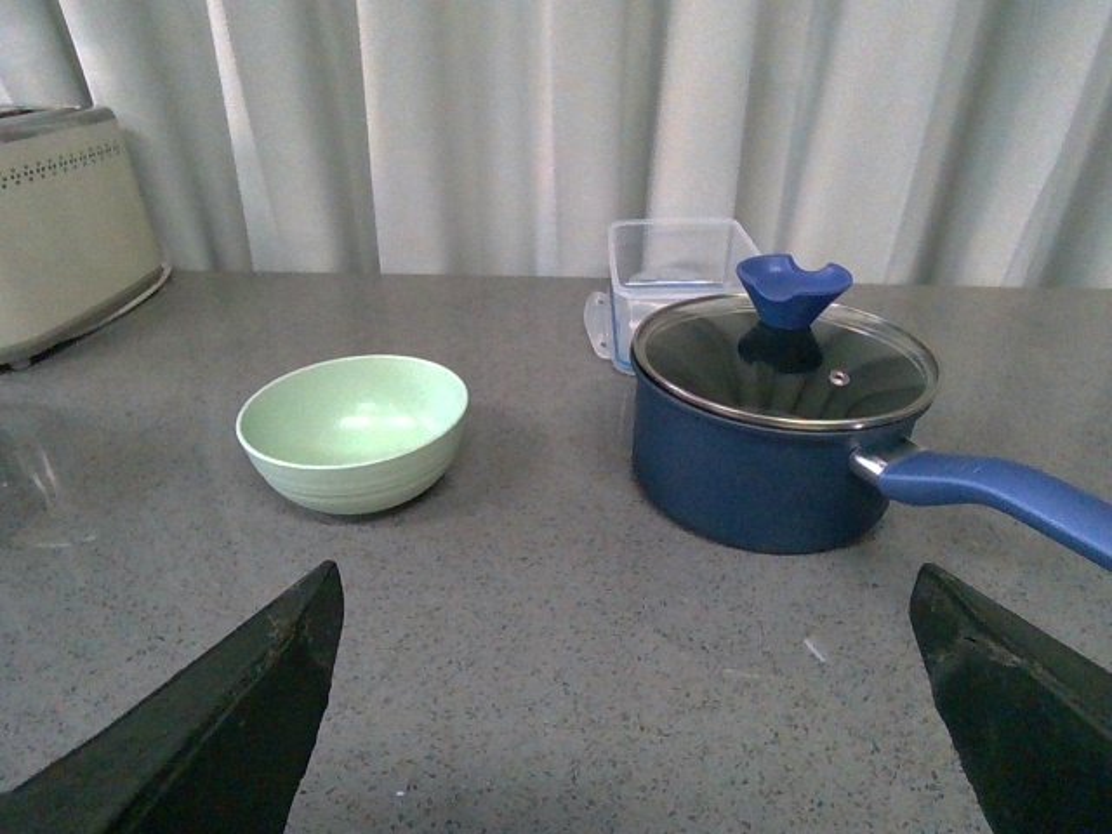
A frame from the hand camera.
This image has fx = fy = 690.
Would the green bowl go between two walls 9.2 centimetres apart? True or false?
false
Estimate the distance from the camera to the green bowl. A rough figure will do. Answer in a sentence.
It's 47 centimetres away.
